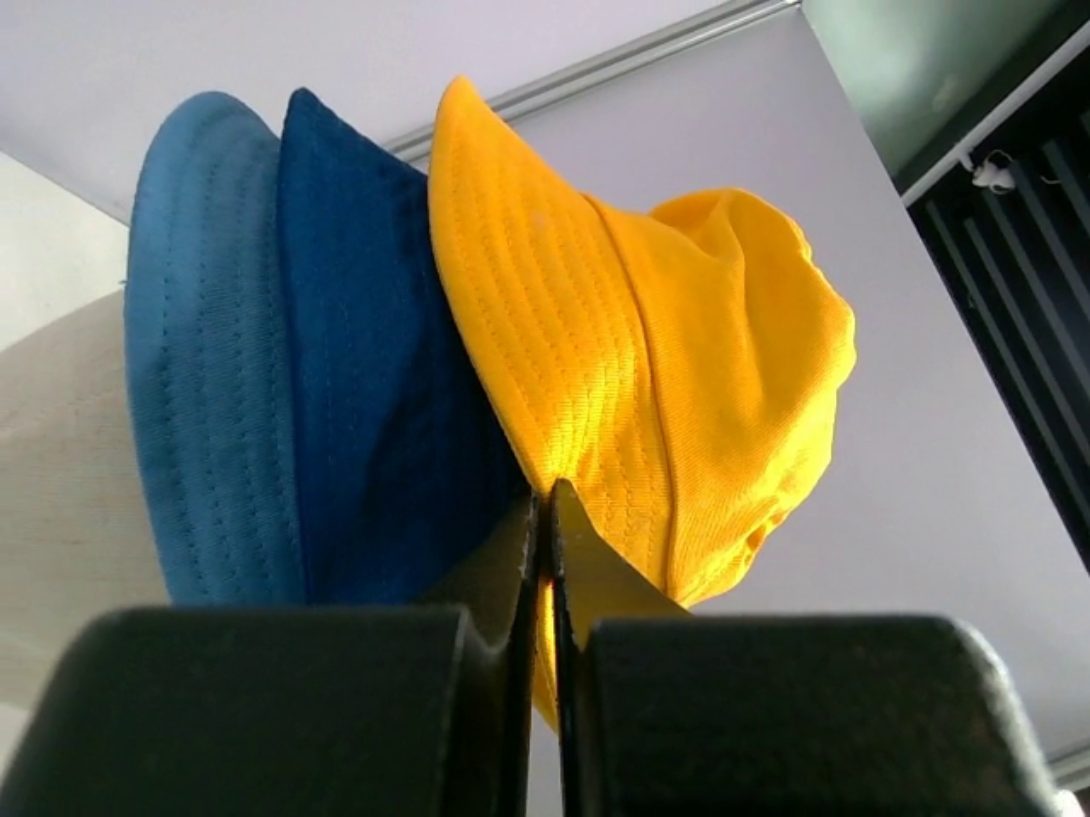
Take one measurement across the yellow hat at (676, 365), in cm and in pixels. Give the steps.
Physical size ≈ 12.8 cm
Edges: (432, 168), (816, 478)
Size in pixels = √((816 - 432)² + (478 - 168)²) = 494 px
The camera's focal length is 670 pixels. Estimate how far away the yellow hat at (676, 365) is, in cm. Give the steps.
Distance from the camera = focal length × physical size / size in pixels = 670 × 12.8 / 494 = 17.4 cm
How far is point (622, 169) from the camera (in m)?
0.888
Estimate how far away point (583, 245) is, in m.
0.158
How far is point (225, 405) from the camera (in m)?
0.132
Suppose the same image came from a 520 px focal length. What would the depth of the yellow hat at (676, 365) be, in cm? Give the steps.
Distance from the camera = focal length × physical size / size in pixels = 520 × 12.8 / 494 = 13.5 cm
